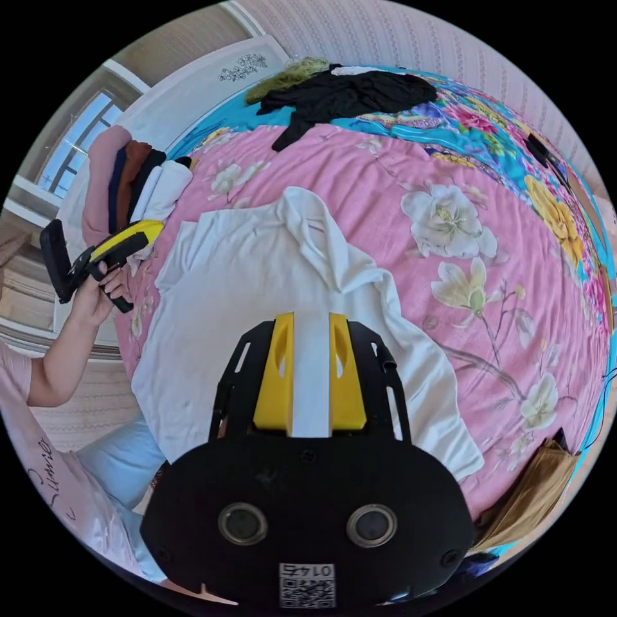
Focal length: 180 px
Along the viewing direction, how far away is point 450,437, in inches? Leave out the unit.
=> 5.4
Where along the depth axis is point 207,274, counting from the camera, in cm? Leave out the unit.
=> 29.0
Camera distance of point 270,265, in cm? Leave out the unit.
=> 24.1
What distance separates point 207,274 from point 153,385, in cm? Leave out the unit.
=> 27.8
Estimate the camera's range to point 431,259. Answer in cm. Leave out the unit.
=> 17.0
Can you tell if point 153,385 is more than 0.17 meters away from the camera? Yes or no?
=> yes
